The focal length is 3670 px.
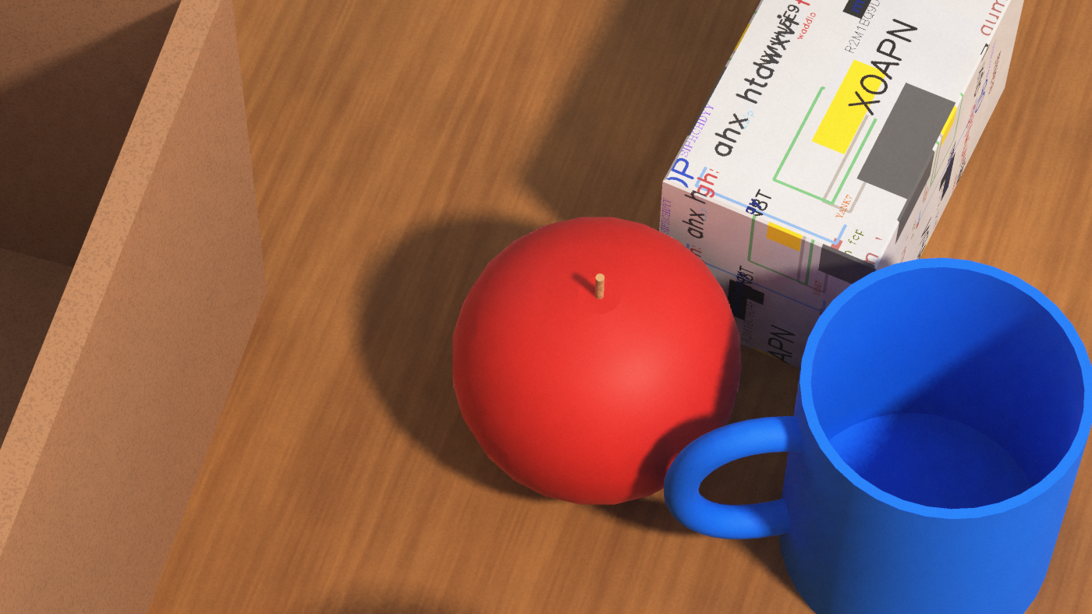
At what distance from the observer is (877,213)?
3.433 feet

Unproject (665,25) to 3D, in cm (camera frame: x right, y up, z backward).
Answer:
(3.8, 9.0, -116.8)

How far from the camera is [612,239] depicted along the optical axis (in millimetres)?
1045

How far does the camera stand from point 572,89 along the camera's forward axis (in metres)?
1.156

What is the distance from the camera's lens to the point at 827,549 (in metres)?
1.030

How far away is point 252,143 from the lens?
1.145 meters

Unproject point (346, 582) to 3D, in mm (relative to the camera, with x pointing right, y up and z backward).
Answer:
(-58, -81, -1073)

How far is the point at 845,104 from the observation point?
1.064m

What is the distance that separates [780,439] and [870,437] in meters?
0.091

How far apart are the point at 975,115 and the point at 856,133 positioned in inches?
2.69

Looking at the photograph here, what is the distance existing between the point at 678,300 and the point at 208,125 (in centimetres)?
14.5

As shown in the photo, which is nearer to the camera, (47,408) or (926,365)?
(47,408)

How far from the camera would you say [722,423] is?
1055 mm

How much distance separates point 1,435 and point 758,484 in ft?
0.740

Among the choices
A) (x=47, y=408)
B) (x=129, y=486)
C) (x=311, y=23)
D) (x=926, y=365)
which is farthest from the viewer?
(x=311, y=23)

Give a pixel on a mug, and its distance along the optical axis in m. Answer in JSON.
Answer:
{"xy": [920, 428], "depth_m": 1.094}

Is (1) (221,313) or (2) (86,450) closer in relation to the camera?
(2) (86,450)

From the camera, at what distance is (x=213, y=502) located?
1085mm
